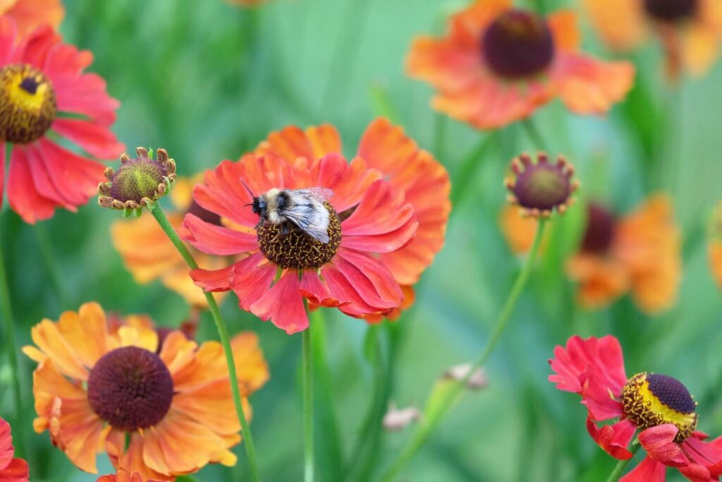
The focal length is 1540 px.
### Determine the physical width of the flower center seen at (x=130, y=389). Report lengths in cm.
A gripper closing on the flower center seen at (x=130, y=389) needs an opening of about 1.7 cm.

### To grasp the drooping petal seen at (x=591, y=372), what opening width is needed in cm?
The drooping petal seen at (x=591, y=372) is roughly 1.3 cm across.

### Before I do anything, I need to know how wide the yellow pollen ring seen at (x=654, y=408) is. Report lengths in cm.
For the yellow pollen ring seen at (x=654, y=408), the width is 1.5 cm.

### How far is the drooping petal seen at (x=591, y=372) from where the picture was taken in cm?
Judging by eye, the drooping petal seen at (x=591, y=372) is 28.7 cm from the camera.

